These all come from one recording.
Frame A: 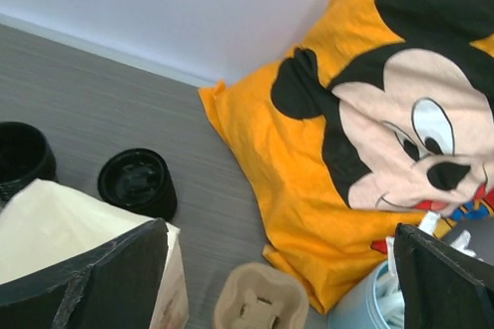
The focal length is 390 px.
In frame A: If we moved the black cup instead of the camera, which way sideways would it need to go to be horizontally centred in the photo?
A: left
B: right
B

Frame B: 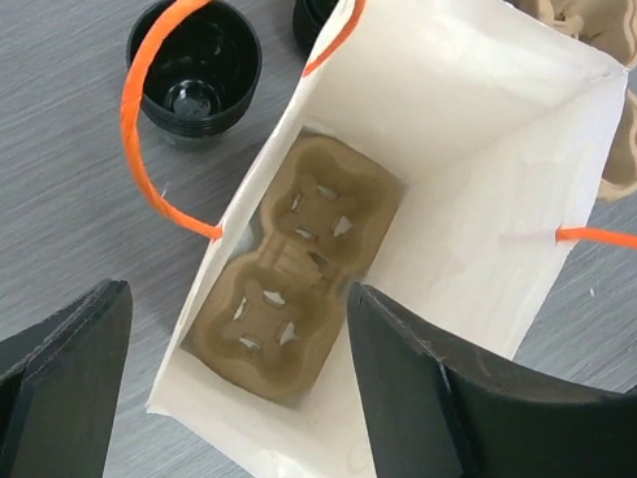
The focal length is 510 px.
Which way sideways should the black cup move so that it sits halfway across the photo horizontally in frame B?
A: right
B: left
A

